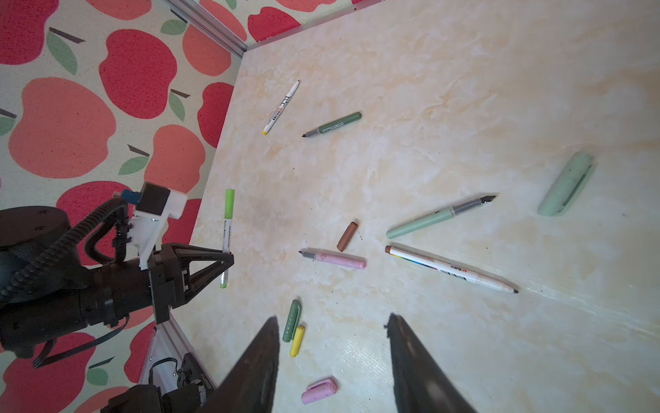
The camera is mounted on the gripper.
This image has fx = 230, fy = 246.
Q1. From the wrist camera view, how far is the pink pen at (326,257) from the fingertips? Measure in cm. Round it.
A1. 25

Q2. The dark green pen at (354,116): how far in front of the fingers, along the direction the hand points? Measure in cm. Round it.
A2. 31

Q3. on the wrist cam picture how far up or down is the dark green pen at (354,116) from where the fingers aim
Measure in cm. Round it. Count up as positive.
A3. +3

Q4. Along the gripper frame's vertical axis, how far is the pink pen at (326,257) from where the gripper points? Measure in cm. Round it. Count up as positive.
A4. -14

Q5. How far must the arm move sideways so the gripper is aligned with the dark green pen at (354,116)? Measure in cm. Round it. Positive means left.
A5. -4

